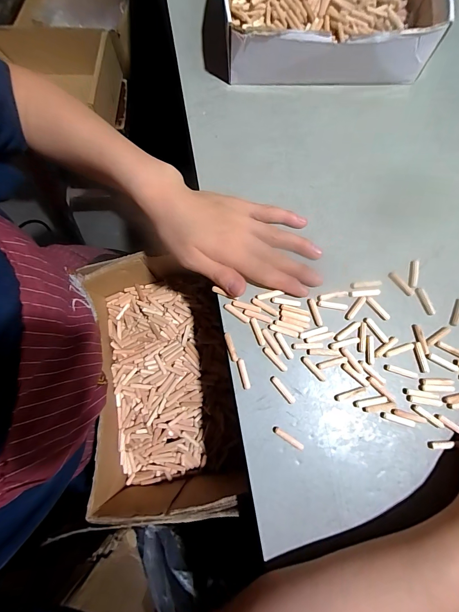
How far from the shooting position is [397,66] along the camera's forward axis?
366 millimetres

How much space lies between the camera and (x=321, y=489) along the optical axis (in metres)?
0.284

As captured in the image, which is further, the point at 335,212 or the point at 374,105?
the point at 374,105

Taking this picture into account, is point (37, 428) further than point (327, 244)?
No

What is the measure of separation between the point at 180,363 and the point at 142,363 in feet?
0.174

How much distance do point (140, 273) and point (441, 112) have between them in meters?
0.434

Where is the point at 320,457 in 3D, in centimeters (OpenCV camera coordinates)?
(8.5, 14.2, 29.0)

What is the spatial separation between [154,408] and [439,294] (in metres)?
0.365

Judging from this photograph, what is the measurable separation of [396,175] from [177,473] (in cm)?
46.6

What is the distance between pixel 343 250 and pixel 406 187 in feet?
0.369

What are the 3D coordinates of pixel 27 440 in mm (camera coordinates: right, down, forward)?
(-148, 98, 221)

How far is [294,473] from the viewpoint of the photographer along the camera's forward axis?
0.284m

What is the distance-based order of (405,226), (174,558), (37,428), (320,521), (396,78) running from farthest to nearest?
1. (174,558)
2. (396,78)
3. (405,226)
4. (320,521)
5. (37,428)

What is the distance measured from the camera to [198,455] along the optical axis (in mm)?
419

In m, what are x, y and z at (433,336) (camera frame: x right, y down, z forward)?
(0.204, 0.030, 0.312)

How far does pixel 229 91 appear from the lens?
0.390 metres

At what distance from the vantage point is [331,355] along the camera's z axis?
0.307 meters

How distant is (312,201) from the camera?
351 millimetres

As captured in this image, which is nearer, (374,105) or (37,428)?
(37,428)

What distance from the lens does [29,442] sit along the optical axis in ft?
0.729

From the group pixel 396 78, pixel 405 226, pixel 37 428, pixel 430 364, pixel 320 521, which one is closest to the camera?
pixel 37 428

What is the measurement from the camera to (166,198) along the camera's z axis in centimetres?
31.0

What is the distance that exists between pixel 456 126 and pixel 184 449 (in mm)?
536
